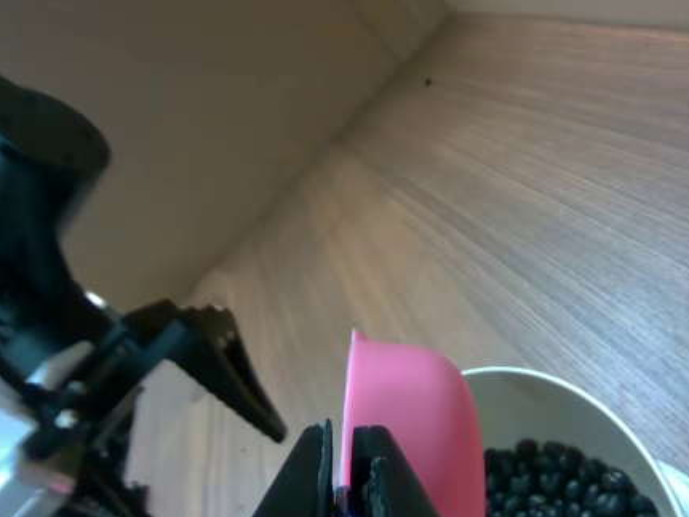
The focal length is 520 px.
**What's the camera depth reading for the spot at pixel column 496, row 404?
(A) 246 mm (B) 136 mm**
(A)

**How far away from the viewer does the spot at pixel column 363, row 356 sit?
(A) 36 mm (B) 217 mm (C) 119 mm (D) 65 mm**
(C)

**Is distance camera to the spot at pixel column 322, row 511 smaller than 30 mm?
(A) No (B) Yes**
(A)

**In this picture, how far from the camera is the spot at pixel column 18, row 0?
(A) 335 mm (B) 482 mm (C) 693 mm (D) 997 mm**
(C)

